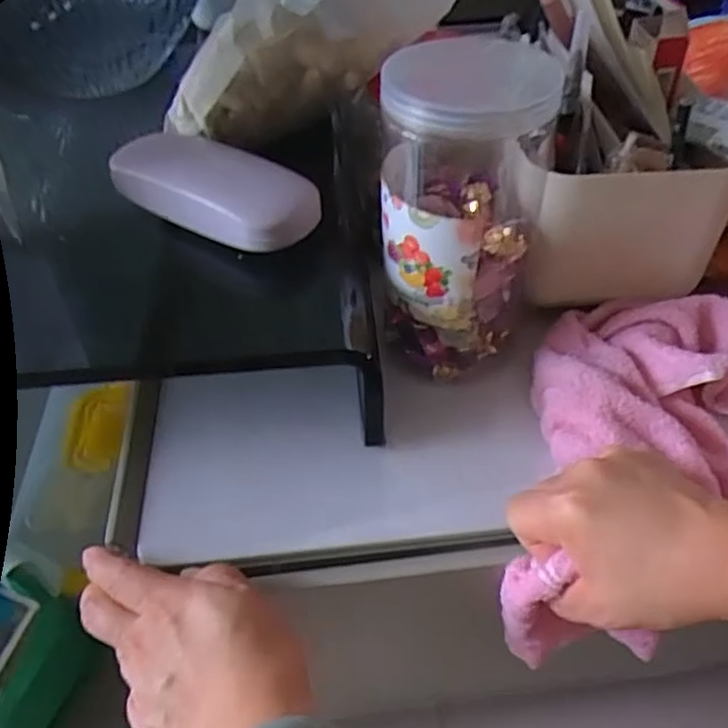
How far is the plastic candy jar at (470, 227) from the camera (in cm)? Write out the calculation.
Endpoints: (457, 36), (457, 376)
Real size ≈ 21.3 cm
Size in pixels = 376 - 36 = 340 px
Focal length ≈ 680 px
Distance from the camera = focal length * real size / size in pixels = 680 * 21.3 / 340 = 42.6 cm
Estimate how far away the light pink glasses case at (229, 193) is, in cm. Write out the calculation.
Endpoints: (113, 153), (314, 229)
Real size ≈ 13.9 cm
Size in pixels = sqrt((314 - 113)^2 + (229 - 153)^2) = 215 px
Distance from the camera = focal length * real size / size in pixels = 680 * 13.9 / 215 = 44.0 cm
